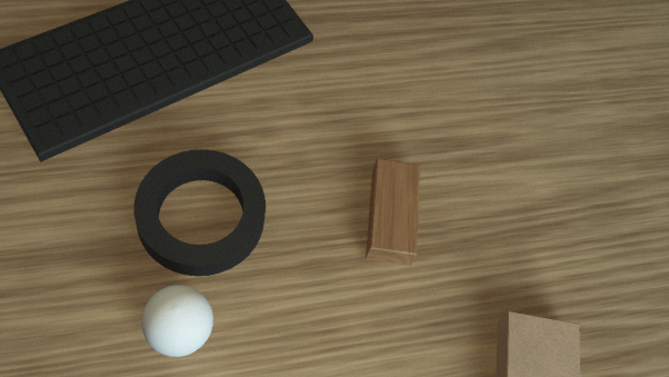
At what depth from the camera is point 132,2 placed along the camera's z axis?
786 mm

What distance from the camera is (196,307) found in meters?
0.605

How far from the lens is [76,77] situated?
2.410ft

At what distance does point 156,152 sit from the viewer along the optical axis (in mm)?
724

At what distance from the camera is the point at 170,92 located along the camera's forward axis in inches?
29.16

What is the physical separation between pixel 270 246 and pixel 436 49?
0.982 feet

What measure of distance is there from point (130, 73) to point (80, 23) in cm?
8.0

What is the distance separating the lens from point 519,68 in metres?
0.832

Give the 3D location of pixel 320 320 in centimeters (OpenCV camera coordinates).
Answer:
(-1.2, 11.6, 66.8)

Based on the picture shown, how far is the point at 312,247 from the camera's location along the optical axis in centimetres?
70.0

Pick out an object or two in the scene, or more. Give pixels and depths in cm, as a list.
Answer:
- ball (177, 320): 59.5 cm
- keyboard (143, 55): 75.4 cm
- block (393, 212): 69.7 cm

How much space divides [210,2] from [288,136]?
0.174 metres

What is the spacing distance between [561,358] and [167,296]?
33.5 centimetres

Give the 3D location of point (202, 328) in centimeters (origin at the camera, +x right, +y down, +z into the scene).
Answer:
(-10.4, 11.1, 60.7)

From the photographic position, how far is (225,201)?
27.93 inches
